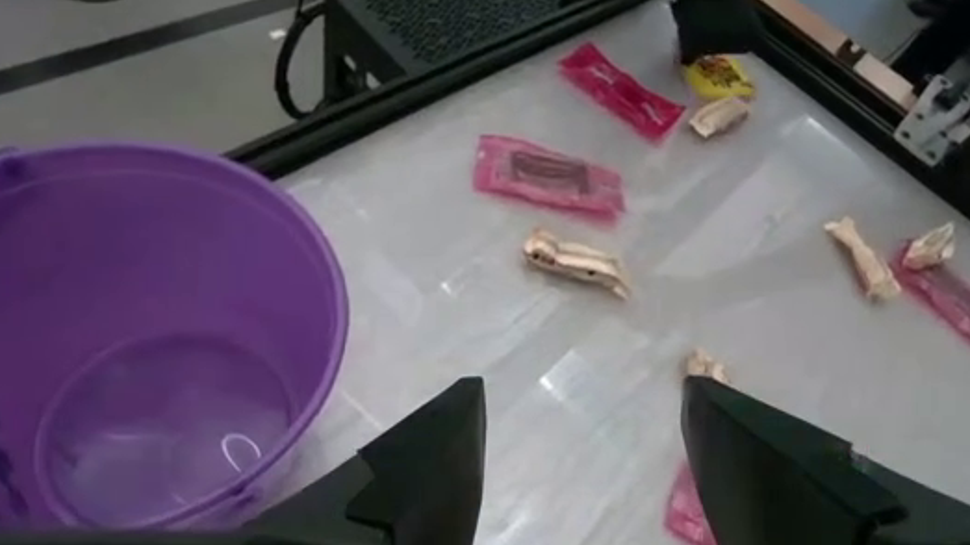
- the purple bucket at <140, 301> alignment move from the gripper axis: 188 millimeters to the left; 33 millimeters down
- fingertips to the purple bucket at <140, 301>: 249 millimeters
